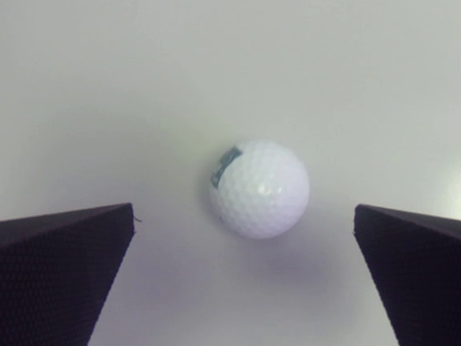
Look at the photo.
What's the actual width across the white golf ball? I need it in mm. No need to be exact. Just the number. 41
